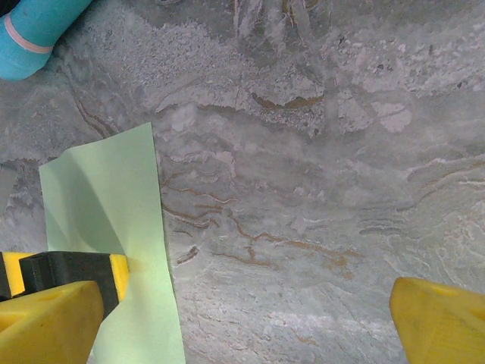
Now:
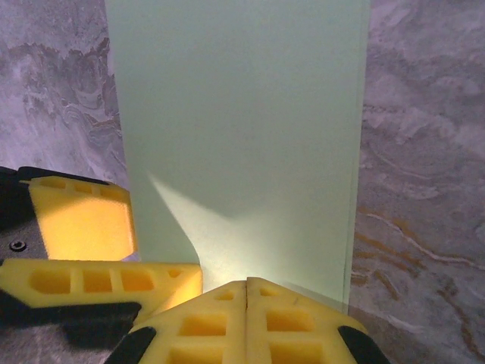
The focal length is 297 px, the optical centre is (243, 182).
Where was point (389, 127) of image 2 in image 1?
[199, 159]
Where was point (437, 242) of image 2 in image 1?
[222, 196]
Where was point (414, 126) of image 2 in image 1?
[206, 156]
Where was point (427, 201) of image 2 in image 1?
[216, 182]
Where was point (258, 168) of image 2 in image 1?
[160, 191]
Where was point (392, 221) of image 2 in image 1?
[209, 194]
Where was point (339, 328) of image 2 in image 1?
on the gripper
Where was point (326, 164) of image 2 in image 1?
[184, 180]
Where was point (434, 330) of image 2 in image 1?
[232, 233]
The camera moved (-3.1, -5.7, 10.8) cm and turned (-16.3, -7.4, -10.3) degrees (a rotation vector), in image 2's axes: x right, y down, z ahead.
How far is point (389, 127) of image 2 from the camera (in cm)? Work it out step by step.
In image 1: (199, 159)
Lens distortion: small
Without the rotation = (199, 159) rotated by (16.3, 7.4, 10.3) degrees = (249, 66)
Parallax in x = 249 − 389 = -140 px
Pixels from centre = 249 − 243 = 6 px
Depth = (focal length × move right − pixels from centre × move ahead) ÷ parallax = (297 × (-3.1) − 6 × 10.8) ÷ (-140) = (-920.7 − 64.8) ÷ (-140) = -985.5 ÷ (-140) = 7.0 cm
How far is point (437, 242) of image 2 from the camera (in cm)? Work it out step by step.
In image 1: (222, 196)
Lens distortion: small
Without the rotation = (222, 196) rotated by (16.3, 7.4, 10.3) degrees = (266, 110)
Parallax in x = 266 − 437 = -171 px
Pixels from centre = 266 − 243 = 23 px
Depth = (focal length × move right − pixels from centre × move ahead) ÷ parallax = (297 × (-3.1) − 23 × 10.8) ÷ (-171) = (-920.7 − 248.4) ÷ (-171) = -1169.1 ÷ (-171) = 6.8 cm
